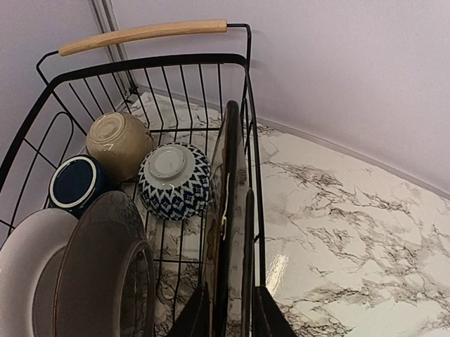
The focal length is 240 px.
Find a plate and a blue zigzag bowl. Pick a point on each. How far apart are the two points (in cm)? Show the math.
Plate: pixel (31, 252), depth ≈ 13.7 cm
Blue zigzag bowl: pixel (174, 172), depth ≈ 28.4 cm
Offset across the image ≈ 11.1 cm
Depth offset = 28.4 - 13.7 = 14.7 cm
Total distance = √(offset across the image² + depth offset²) = √(11.1² + 14.7²) = 18.4 cm
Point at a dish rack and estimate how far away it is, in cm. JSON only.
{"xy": [61, 133], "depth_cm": 37.6}
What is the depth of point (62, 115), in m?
0.36
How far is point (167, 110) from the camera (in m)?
0.45
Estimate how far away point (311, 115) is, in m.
0.39
